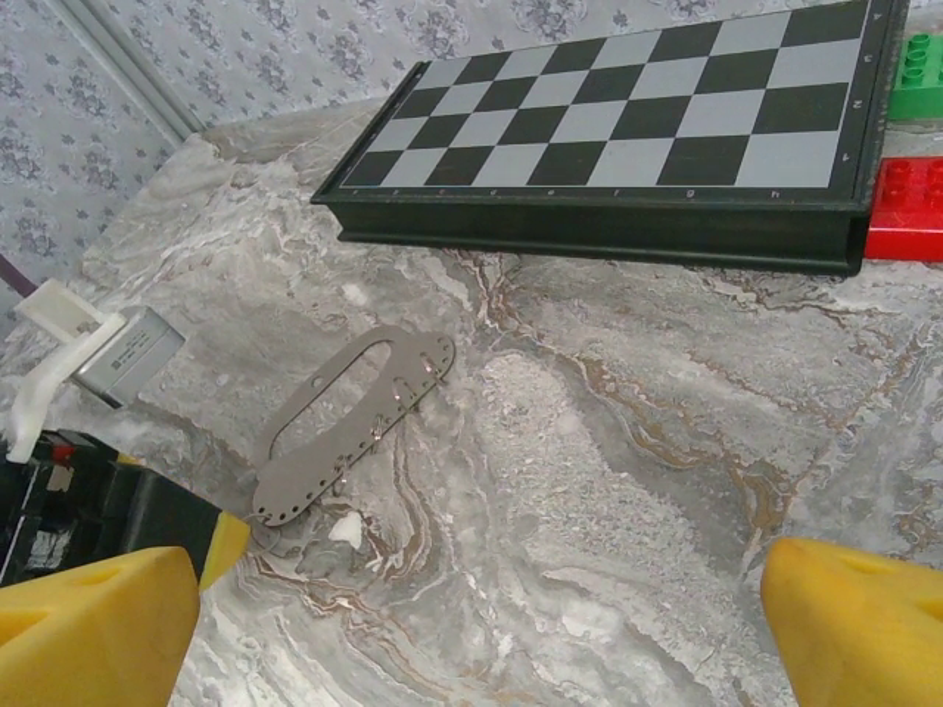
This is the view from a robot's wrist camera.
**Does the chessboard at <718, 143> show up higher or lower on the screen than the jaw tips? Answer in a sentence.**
In the 2D image, the chessboard at <718, 143> appears higher than the jaw tips.

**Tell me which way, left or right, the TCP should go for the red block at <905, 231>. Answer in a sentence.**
Relative to my fingers, the red block at <905, 231> is on my right.

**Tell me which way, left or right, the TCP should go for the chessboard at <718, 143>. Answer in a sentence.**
Relative to my fingers, the chessboard at <718, 143> is on my right.

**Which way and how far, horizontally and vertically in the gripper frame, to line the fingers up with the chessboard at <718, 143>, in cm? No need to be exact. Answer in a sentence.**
Aligning the claw with the chessboard at <718, 143> in gripper coordinates takes 13 cm to the right and 4 cm up.

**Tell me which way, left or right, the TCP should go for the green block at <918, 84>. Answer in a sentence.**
Relative to my fingers, the green block at <918, 84> is on my right.

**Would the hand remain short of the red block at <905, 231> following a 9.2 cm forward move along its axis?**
yes

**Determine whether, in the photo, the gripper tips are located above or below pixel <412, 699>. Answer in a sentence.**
The gripper tips appear above pixel <412, 699> in the photo.

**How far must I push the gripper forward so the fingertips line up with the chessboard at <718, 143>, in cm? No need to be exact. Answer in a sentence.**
Measured along the approach axis, the fingertips are short of the chessboard at <718, 143> by 26 cm.

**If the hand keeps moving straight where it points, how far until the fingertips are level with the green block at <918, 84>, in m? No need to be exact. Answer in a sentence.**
To be level with the green block at <918, 84>, the gripper must still advance 0.27 m.

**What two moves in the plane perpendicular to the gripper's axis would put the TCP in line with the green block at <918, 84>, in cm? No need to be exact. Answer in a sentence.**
To center the green block at <918, 84> on the tool axis, the gripper moves 24 cm to the right and 7 cm up.

